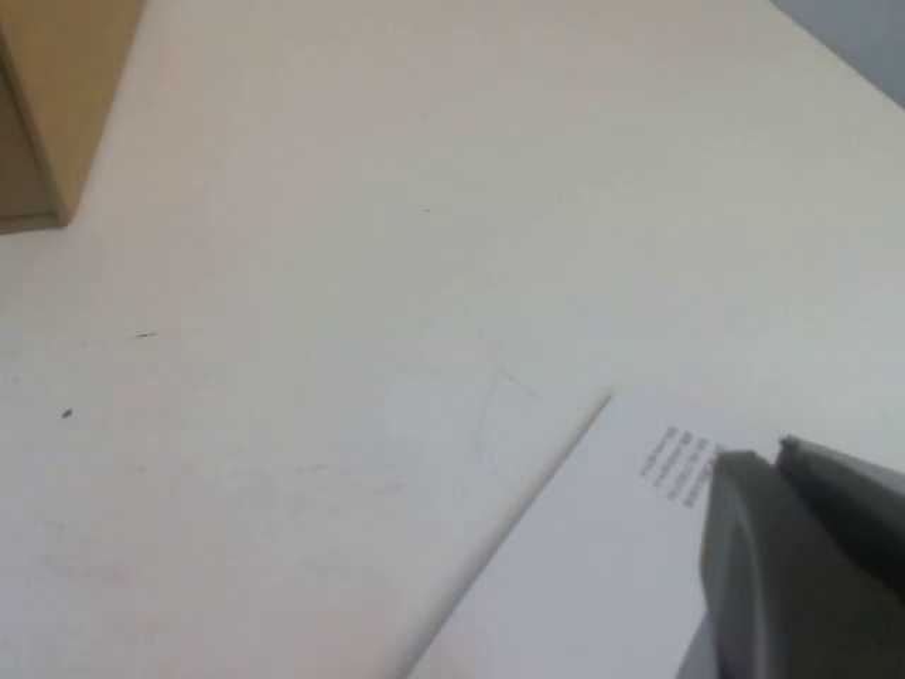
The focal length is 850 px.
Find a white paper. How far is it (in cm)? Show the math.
Pixel: (596, 567)
Endpoints: (526, 510), (696, 630)
Apparent size = √((696 - 526)² + (630 - 510)²) = 208 px
True size ≈ 6.1 cm
Distance from the camera = focal length × true size / apparent size = 850 × 6.1 / 208 = 24.9 cm
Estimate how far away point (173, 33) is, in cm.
59.7
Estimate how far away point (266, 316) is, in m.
0.357
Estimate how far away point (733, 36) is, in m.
0.539
